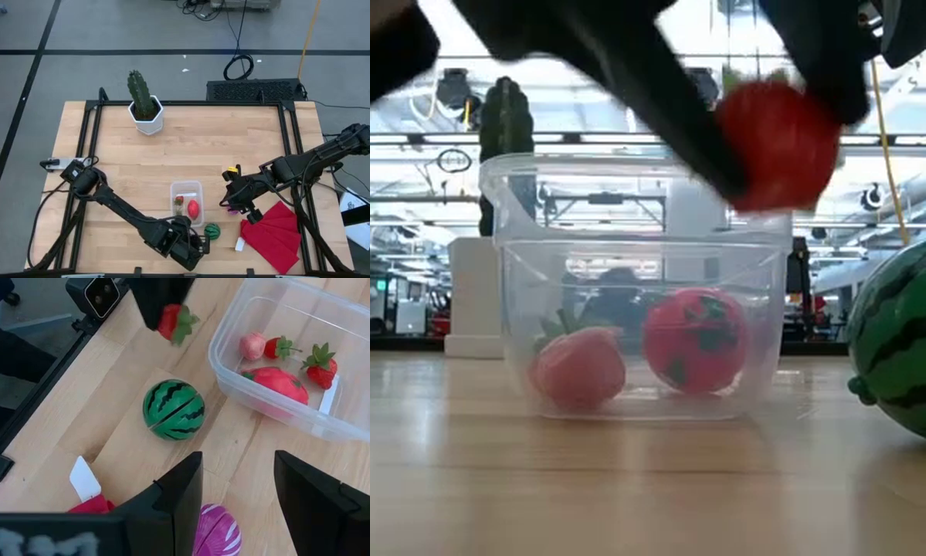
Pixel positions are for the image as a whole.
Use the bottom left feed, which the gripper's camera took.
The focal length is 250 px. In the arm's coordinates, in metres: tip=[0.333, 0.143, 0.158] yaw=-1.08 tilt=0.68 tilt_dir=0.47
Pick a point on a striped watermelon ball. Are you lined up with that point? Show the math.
Striped watermelon ball: at (172, 410)
Going straight down, the gripper lands at: (222, 484)
Gap right in the image ~ -0.046 m
Gap up in the image ~ 0.061 m
Image right, in the arm's axes = (cos(yaw), sin(yaw)) = (cos(-1.08), sin(-1.08)) = (0.471, -0.882)
Image up, in the arm's axes = (-sin(yaw), cos(yaw)) = (0.882, 0.471)
Move = gap right * image right + gap up * image up = -0.046 * (0.471, -0.882) + 0.061 * (0.882, 0.471) = (0.032, 0.069) m
New position = tip + move = (0.333, 0.143) + (0.032, 0.069) = (0.365, 0.212) m
Length of the move = sqrt(0.032**2 + 0.069**2) = 0.076 m
Lined up (within 0.02 m)? 0.076 >= 0.02, so no
